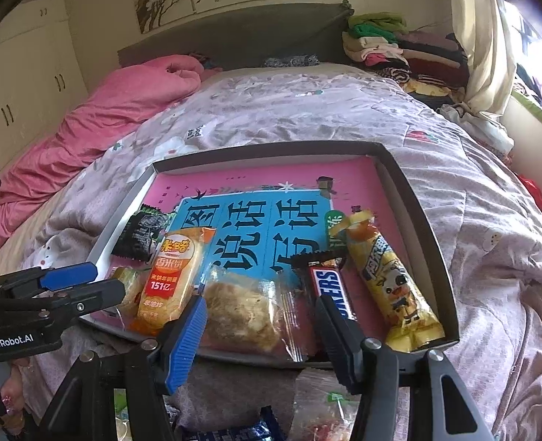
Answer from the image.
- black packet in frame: Y.
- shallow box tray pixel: (x=411, y=220)
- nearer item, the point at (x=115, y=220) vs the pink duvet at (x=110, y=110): The point at (x=115, y=220).
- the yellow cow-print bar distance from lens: 124 millimeters.
